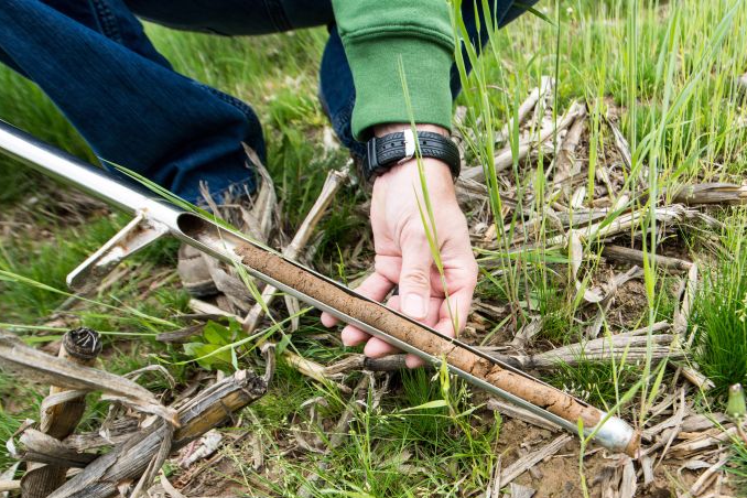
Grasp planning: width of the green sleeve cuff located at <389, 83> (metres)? 0.075
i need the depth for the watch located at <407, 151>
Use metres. 0.568
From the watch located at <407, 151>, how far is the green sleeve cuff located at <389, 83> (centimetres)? 6.0
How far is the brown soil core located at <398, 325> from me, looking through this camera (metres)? 0.522
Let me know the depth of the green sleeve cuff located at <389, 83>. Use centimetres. 58.3
